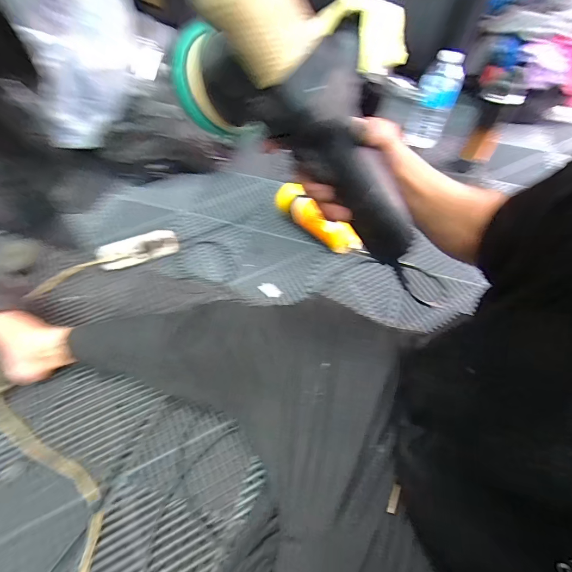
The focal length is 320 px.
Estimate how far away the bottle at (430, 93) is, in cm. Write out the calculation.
Endpoints: (453, 50), (416, 147)
Physical span ~ 31.1 cm
Span in pixels = sqrt((453 - 416)**2 + (147 - 50)**2) = 104 px
Depth = focal length * physical span / span in pixels = 320 * 31.1 / 104 = 95.7 cm
